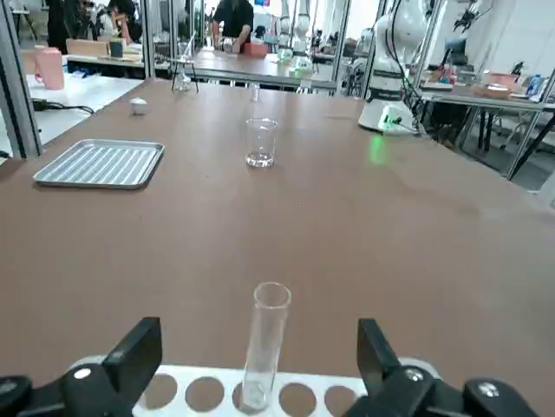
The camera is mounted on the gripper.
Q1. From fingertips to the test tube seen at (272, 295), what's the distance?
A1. 17 mm

